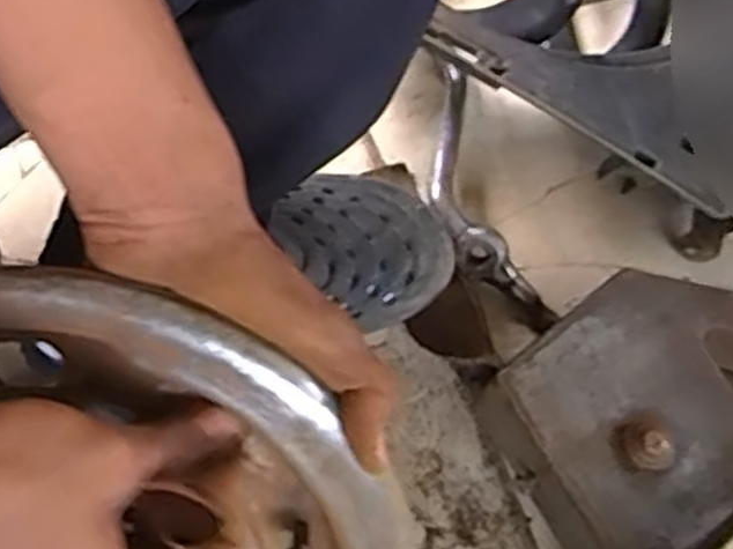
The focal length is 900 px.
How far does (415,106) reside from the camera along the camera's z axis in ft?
2.146

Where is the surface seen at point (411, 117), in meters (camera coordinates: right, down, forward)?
(0.031, -0.114, 0.651)

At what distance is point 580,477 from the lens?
0.505 meters

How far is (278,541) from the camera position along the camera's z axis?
1.327ft

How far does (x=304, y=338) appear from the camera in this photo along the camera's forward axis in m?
0.340

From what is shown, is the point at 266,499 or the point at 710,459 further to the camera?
the point at 710,459

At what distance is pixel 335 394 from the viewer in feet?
1.180

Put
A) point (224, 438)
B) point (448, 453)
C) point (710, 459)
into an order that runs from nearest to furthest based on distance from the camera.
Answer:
point (224, 438)
point (710, 459)
point (448, 453)

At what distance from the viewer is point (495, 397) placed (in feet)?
1.763

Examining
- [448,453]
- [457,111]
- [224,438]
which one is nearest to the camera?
[224,438]

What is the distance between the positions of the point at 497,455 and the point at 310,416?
252 millimetres

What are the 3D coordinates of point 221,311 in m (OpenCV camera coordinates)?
(-0.055, 0.013, 0.334)

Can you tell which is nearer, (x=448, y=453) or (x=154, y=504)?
(x=154, y=504)

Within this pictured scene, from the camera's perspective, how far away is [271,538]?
40.5 cm

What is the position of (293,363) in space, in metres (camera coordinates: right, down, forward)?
(-0.029, 0.033, 0.348)

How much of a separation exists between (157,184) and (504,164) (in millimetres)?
376

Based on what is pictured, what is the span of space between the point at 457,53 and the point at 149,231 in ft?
1.072

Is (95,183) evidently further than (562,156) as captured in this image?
No

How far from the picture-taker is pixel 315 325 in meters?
0.339

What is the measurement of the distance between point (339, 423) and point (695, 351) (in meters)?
0.271

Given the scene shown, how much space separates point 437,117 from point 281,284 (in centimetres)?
34.2

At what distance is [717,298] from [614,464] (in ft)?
0.406

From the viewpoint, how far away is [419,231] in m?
0.574
